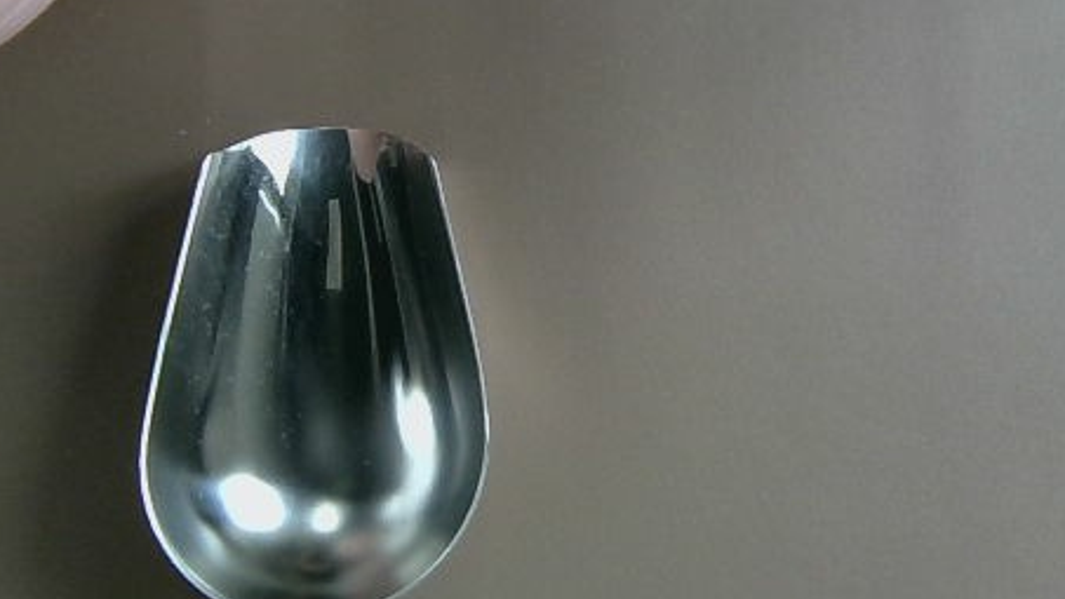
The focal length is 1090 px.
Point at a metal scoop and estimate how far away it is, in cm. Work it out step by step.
Location: (316, 412)
Edges: (142, 467), (483, 467)
Span in pixels = 483 - 142 = 341 px
Physical span ≈ 9.7 cm
Depth = focal length * physical span / span in pixels = 1090 * 9.7 / 341 = 31.0 cm
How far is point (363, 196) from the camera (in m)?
0.34
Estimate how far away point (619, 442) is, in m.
0.36
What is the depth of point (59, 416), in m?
0.34
